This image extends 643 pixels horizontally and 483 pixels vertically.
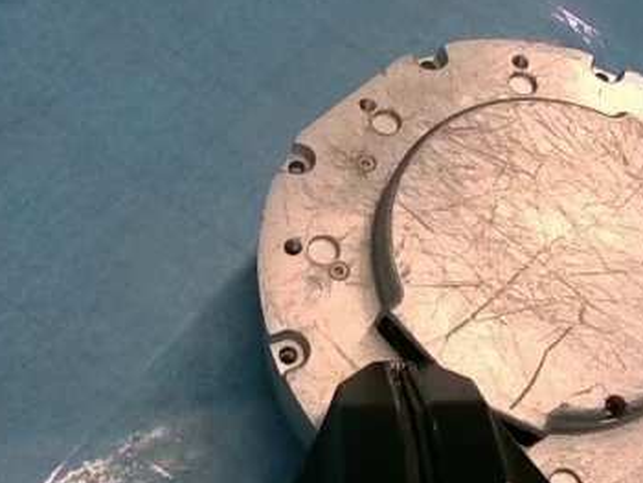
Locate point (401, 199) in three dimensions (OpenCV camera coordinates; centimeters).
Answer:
(1.3, -0.7, 11.5)

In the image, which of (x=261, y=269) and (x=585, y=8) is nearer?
(x=261, y=269)

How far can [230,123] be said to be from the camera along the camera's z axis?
167 millimetres

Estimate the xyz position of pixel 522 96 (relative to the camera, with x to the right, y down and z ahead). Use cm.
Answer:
(3.6, -2.6, 13.0)

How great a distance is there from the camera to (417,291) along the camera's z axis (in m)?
0.107

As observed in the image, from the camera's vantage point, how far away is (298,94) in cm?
17.6

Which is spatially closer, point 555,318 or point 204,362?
point 555,318

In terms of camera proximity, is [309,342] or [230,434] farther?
[230,434]

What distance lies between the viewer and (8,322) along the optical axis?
0.433 feet

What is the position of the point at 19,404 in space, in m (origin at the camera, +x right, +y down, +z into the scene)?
(-0.053, 0.029, 0.126)

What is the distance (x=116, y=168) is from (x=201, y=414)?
5.5 cm

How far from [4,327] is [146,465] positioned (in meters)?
0.036

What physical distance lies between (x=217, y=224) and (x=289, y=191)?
0.127ft

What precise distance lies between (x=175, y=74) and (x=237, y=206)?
0.120ft

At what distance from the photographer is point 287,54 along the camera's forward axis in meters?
0.181

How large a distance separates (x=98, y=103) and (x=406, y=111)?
0.234 feet

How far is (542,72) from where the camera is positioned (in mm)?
136

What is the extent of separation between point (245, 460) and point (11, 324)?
0.049 metres

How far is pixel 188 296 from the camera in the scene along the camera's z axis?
0.144m

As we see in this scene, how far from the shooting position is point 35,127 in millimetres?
153

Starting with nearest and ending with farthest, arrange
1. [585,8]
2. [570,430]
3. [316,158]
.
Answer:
[570,430], [316,158], [585,8]

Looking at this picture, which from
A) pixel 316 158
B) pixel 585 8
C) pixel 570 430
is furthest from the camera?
pixel 585 8

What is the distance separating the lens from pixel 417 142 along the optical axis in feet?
0.404
